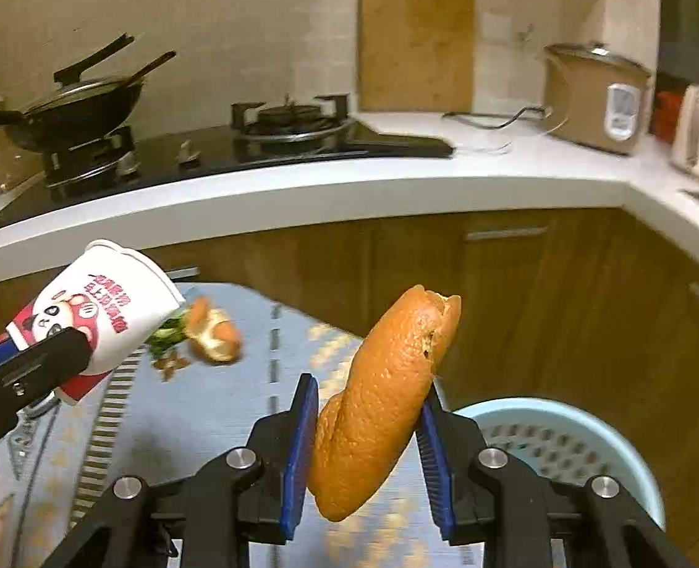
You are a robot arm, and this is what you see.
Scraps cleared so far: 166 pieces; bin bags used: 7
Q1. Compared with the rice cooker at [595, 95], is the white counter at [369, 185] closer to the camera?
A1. yep

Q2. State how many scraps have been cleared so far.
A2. 166 pieces of scrap have been cleared so far.

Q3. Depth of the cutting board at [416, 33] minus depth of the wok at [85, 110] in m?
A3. 0.334 m

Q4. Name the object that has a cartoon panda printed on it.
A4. A paper cup

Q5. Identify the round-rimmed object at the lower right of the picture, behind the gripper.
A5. It is a light blue plastic container with holes in it.

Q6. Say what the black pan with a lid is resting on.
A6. The black pan is resting on the left burner of the gas stove.

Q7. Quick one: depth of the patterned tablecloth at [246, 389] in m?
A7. 0.304 m

